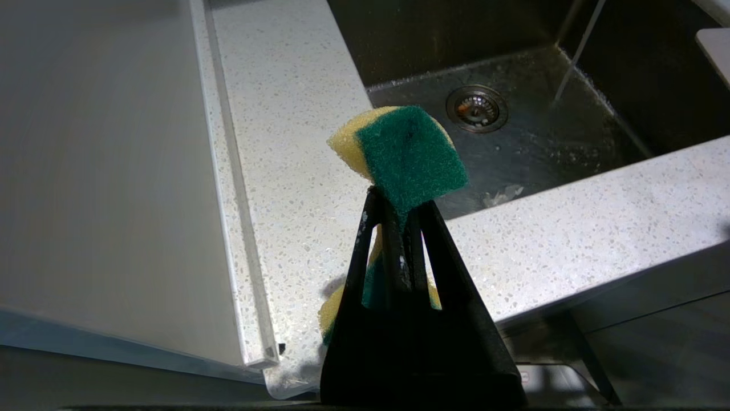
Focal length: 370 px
Operator: Could you estimate how far the spot at (571,23) is from the camera? Roughly is fine. Use a full sentence.
Robot: From the viewpoint of this photo, the spot at (571,23) is 74 cm away.
Operator: Relative to the camera, is the spot at (568,55) farther off than the spot at (705,137)? True or false?
Robot: True.
Operator: So how far away from us is the spot at (587,137) in this picture? Roughly is fine. Use a full sentence.
Robot: The distance from the camera to the spot at (587,137) is 68 cm.
Operator: So how far is the spot at (576,131) from the spot at (553,48)? Roughly is fine. Use a full sentence.
Robot: The direct distance between the spot at (576,131) and the spot at (553,48) works out to 22 cm.
Operator: dist the spot at (547,73) to the spot at (587,137)? Roughly is fine. Use a full sentence.
Robot: The spot at (547,73) and the spot at (587,137) are 17 cm apart.
Operator: Estimate how far the spot at (571,23) lies from the spot at (568,55) in the physical scene. Roughly is fine. Use a full sentence.
Robot: The actual distance between the spot at (568,55) and the spot at (571,23) is close to 6 cm.
